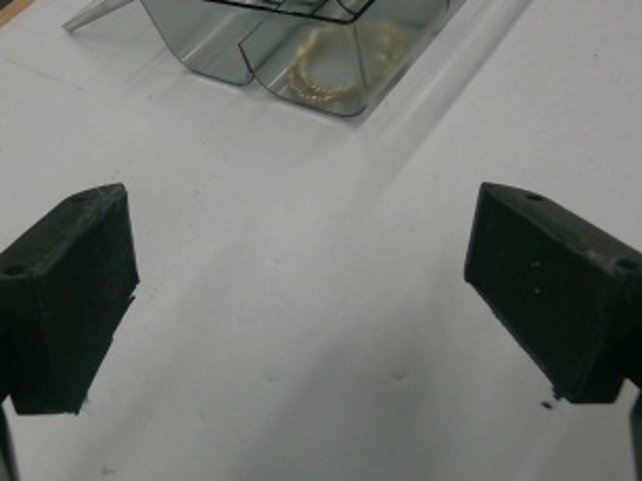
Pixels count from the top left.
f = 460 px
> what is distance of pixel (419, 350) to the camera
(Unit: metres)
0.128 metres
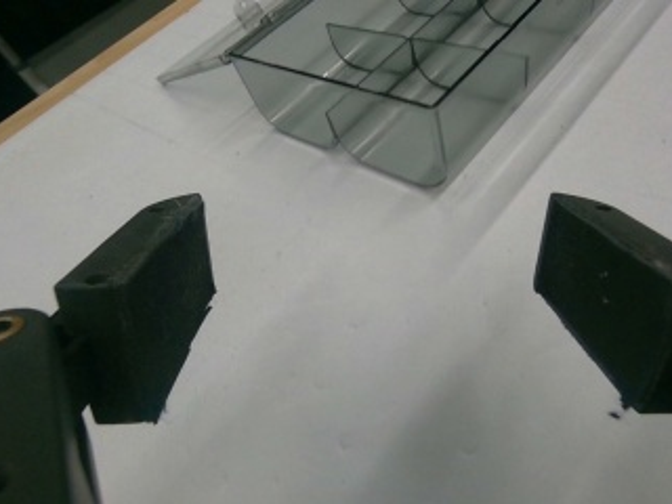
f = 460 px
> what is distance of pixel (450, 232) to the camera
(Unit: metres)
0.174 metres
